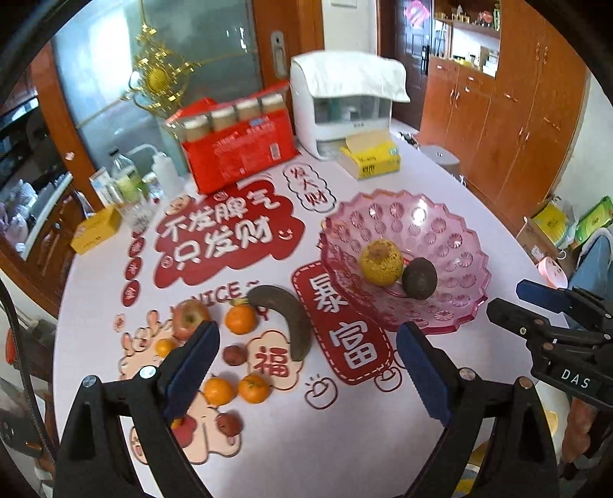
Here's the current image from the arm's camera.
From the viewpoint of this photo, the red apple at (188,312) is 293 mm away.
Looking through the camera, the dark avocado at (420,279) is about 306 mm away.
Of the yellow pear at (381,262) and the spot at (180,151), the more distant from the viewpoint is the spot at (180,151).
